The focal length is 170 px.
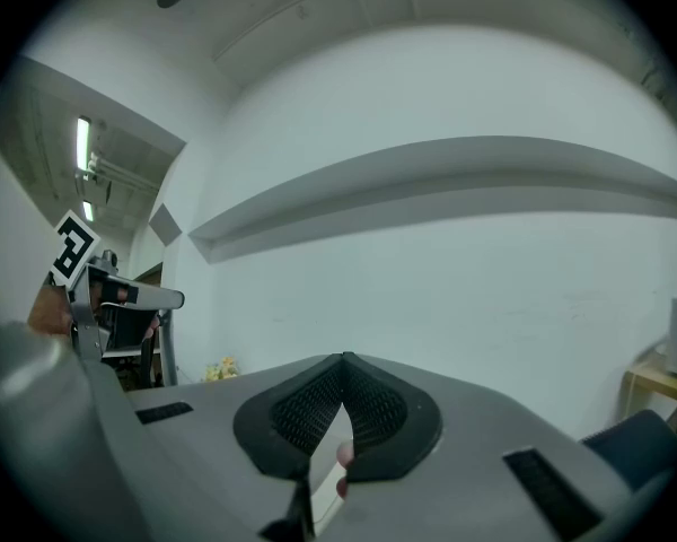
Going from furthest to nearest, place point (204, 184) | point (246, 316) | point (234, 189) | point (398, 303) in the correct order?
point (204, 184), point (246, 316), point (234, 189), point (398, 303)

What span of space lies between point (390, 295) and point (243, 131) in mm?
1077

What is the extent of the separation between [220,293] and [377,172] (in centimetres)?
90.1

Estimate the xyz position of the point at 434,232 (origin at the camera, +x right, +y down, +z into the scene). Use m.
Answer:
(0.277, -0.112, 0.444)

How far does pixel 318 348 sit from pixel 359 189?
54.5 cm

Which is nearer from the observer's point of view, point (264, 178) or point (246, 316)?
point (264, 178)

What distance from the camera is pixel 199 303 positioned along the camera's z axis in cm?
80.7

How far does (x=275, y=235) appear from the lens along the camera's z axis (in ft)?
2.225

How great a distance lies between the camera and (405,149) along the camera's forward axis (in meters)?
0.361

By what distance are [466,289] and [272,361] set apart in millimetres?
706

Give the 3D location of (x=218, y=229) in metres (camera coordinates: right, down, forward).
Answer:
(-0.613, -0.209, 0.758)

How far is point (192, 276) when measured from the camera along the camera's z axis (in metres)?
0.789

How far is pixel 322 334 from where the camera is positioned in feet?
1.760

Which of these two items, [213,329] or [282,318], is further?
[213,329]

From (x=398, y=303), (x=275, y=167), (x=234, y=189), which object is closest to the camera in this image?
(x=398, y=303)

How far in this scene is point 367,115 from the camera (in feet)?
1.312

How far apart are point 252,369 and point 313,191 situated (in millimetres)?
758

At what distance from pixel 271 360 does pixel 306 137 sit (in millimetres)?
820

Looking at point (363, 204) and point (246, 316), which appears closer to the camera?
point (363, 204)

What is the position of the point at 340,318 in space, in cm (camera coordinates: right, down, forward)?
(0.5, 14.9, 52.0)

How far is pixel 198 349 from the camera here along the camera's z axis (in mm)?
757

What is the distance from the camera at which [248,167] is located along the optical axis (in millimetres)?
577

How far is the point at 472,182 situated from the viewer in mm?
412
